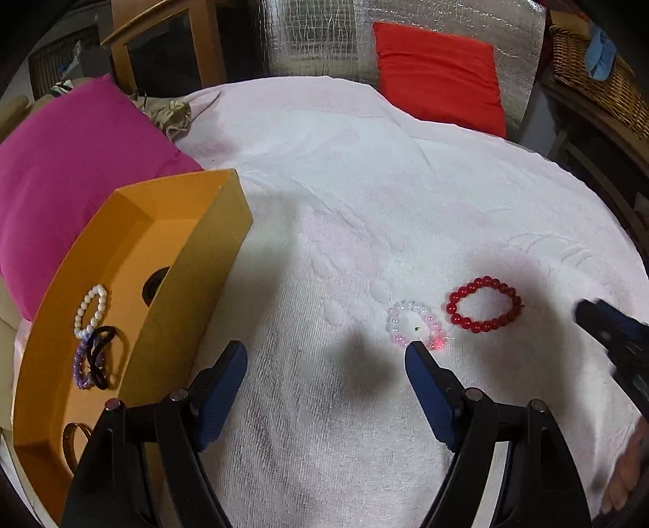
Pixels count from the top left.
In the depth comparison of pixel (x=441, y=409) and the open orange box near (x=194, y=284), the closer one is pixel (x=441, y=409).
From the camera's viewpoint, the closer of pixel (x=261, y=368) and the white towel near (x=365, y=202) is pixel (x=261, y=368).
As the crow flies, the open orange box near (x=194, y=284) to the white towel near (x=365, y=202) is 18.4 cm.
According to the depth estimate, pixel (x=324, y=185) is 27.8 cm from the camera.
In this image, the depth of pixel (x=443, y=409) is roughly 7.0 cm.
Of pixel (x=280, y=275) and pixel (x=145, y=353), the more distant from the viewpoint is pixel (x=280, y=275).
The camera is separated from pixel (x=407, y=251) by 21.2 cm.
